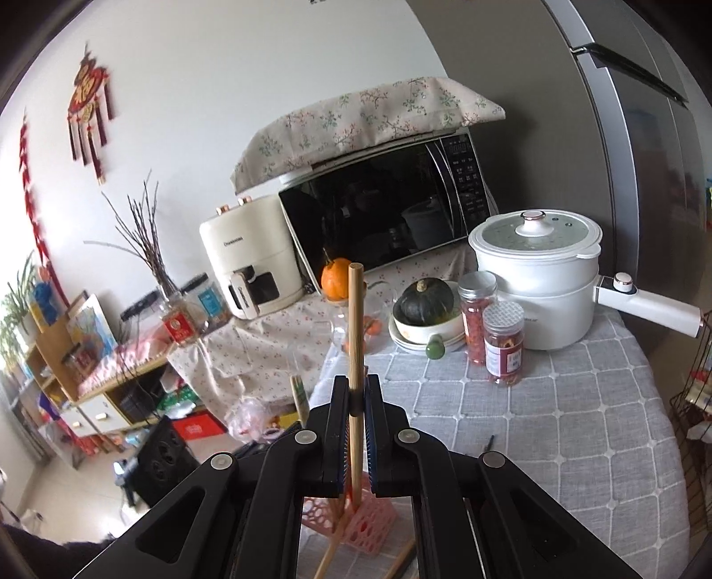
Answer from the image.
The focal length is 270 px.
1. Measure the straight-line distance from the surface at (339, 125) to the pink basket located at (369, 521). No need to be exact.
About 61 centimeters.
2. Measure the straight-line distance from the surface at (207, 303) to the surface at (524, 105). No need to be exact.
About 97 centimeters.
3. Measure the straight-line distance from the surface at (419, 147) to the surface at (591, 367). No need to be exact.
About 52 centimeters.
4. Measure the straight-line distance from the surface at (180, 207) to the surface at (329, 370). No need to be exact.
About 77 centimeters.
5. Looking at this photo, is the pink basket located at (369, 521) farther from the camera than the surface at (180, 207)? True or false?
False.
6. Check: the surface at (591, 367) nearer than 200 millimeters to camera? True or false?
False.
